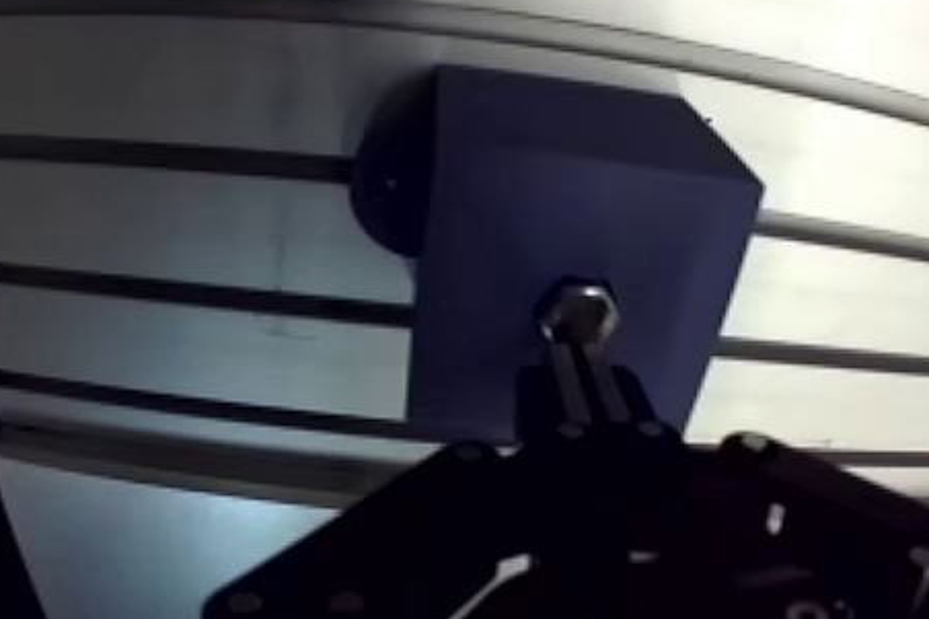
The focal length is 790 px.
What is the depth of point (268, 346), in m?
0.274
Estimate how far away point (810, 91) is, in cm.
22.8
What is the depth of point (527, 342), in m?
0.186
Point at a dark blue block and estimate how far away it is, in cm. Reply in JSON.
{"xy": [595, 188], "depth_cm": 16.7}
